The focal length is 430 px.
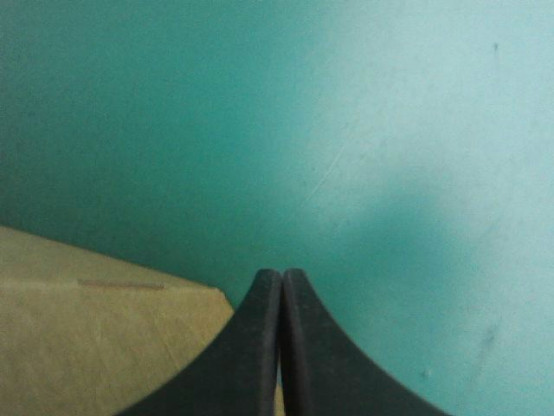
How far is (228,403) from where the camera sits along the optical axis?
0.200 feet

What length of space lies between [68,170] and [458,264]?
243 millimetres

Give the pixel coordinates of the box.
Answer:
(96, 347)

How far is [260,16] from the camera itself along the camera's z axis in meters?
0.248

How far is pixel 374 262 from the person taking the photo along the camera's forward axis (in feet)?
0.749

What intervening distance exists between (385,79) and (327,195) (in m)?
0.069

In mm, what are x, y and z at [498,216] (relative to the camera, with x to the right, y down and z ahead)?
(109, 14, 211)

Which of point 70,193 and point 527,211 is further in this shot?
point 70,193

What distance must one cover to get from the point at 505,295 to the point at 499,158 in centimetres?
6.7

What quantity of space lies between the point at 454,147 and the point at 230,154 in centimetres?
12.2

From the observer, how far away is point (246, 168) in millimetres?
250

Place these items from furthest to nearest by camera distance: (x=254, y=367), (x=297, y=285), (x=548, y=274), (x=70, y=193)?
(x=70, y=193) → (x=548, y=274) → (x=297, y=285) → (x=254, y=367)

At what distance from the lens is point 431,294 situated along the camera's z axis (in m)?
0.220

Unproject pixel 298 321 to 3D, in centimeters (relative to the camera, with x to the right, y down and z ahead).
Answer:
(0.5, 2.8, 9.0)

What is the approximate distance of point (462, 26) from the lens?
8.54 inches

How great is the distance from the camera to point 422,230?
0.221 meters

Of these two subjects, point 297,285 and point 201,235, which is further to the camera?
point 201,235

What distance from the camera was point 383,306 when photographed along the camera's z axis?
0.227 m
